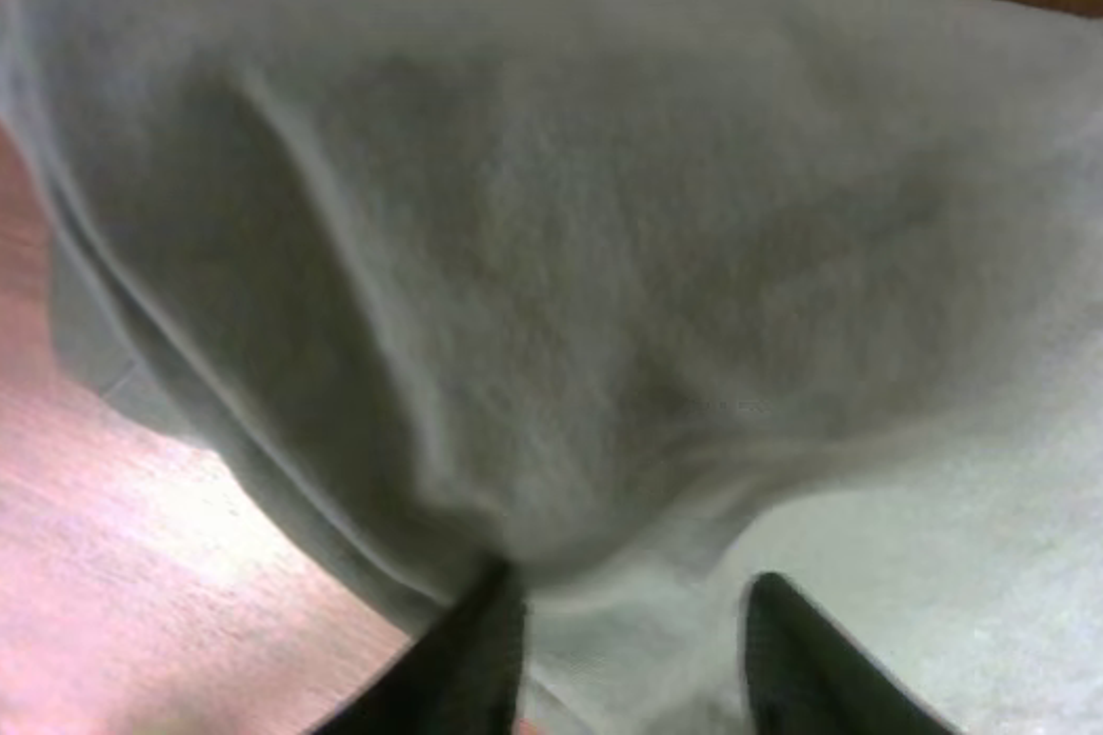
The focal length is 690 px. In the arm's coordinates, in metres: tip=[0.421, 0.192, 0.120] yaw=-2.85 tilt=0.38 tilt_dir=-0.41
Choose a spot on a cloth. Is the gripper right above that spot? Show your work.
Cloth: at (664, 285)
Spot straight below the gripper: (750, 395)
Error right in the picture ~ -0.028 m
Error up in the picture ~ 0.033 m
Picture right, in the arm's axes = (cos(yaw), sin(yaw)) = (cos(-2.85), sin(-2.85)) = (-0.958, -0.287)
Picture up, in the arm's axes = (-sin(yaw), cos(yaw)) = (0.287, -0.958)
Move = error right * picture right + error up * picture up = -0.028 * (-0.958, -0.287) + 0.033 * (0.287, -0.958) = (0.036, -0.024) m
Target = tip + move = (0.421, 0.192) + (0.036, -0.024) = (0.457, 0.168) m
Length of the move = sqrt(0.036**2 + (-0.024)**2) = 0.043 m
Lined up (within 0.02 m)? 0.043 >= 0.02, so no
